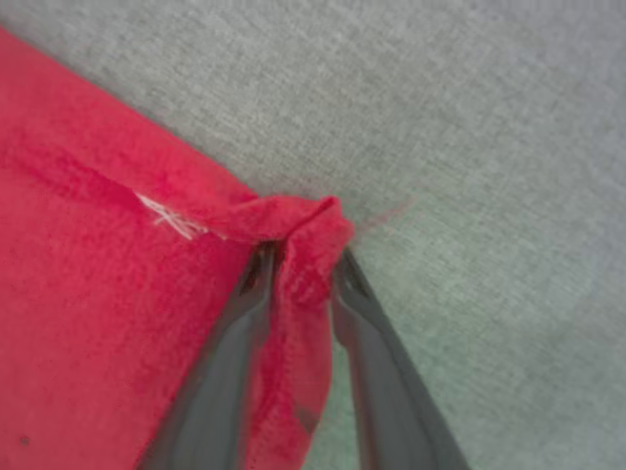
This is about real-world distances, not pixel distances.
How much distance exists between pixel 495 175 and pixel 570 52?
0.138 ft

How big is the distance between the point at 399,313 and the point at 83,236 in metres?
0.089

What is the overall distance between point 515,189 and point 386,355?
0.067 m

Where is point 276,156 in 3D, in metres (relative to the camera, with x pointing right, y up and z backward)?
(-0.010, 0.021, -0.082)

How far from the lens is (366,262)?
9.2cm

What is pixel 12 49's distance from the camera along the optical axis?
0.067m

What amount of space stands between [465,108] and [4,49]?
0.116m

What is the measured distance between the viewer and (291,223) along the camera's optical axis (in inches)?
3.18

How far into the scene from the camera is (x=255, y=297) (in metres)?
0.073

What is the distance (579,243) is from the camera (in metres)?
0.103

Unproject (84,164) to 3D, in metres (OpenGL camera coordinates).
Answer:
(-0.055, 0.017, -0.073)

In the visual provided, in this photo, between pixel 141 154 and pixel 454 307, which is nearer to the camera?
pixel 141 154

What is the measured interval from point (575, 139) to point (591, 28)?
0.032 meters

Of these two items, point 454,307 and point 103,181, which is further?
point 454,307

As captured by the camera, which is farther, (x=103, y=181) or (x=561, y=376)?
(x=561, y=376)

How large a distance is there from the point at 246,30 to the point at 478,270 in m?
0.093

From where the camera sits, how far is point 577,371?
113 mm

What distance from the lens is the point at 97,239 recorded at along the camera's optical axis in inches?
3.07

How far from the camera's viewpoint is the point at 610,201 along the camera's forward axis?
4.03 inches

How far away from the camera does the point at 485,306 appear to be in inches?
3.99

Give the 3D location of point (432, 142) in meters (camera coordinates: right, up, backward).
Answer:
(0.033, 0.025, -0.089)
